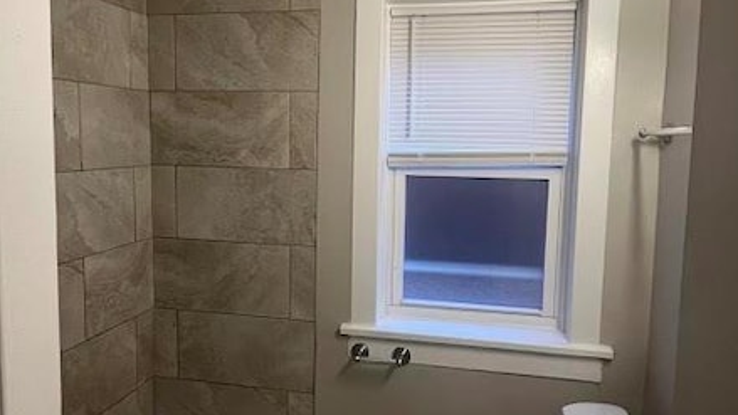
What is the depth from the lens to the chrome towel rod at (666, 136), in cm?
189.2
